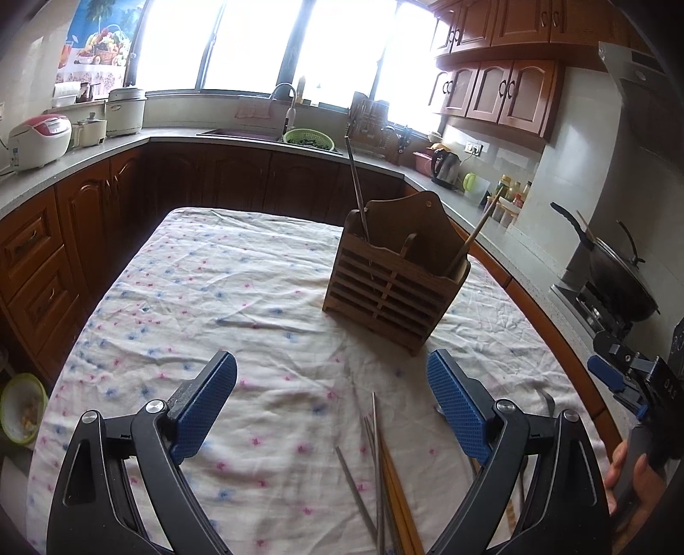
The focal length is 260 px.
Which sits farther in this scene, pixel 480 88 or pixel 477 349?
pixel 480 88

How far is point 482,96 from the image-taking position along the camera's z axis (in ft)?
3.293

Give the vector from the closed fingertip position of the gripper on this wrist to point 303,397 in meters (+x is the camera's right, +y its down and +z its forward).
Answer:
(-0.024, 0.078, 0.107)

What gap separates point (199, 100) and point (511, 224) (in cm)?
203.4

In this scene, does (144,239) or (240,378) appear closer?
(240,378)

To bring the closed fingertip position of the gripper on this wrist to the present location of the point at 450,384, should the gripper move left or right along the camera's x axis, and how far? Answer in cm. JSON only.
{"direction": "right", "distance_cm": 4.7}

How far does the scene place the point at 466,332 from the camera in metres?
0.383

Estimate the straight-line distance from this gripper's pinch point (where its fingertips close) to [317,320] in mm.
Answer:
204

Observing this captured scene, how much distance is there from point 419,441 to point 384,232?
25.2 centimetres

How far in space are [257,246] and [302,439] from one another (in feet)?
1.077

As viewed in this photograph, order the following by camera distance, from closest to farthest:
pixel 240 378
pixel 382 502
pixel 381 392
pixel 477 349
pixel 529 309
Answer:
pixel 382 502
pixel 240 378
pixel 381 392
pixel 477 349
pixel 529 309

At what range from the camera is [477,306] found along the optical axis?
18.09 inches

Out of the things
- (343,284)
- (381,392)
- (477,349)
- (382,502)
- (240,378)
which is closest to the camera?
(382,502)

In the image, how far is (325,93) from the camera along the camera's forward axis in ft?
5.286

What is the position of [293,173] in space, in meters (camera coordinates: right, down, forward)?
(-0.183, -0.547, 1.267)

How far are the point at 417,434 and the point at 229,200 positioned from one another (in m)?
1.383

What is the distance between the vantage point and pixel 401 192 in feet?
4.355

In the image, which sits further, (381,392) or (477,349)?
(477,349)

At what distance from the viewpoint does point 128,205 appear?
1007mm

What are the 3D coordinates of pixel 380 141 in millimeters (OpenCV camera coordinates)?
(339, -916, 1548)

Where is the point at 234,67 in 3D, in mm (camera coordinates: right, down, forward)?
(-711, -1598, 1404)

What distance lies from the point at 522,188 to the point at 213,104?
2.000m

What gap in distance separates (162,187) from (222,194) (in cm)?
36.8

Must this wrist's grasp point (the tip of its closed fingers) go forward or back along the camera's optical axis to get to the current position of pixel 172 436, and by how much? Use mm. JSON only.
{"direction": "back", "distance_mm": 71}

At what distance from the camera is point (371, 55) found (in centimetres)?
145.2

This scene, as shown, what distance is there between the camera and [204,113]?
56.26 inches

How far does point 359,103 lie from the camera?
55.87 inches
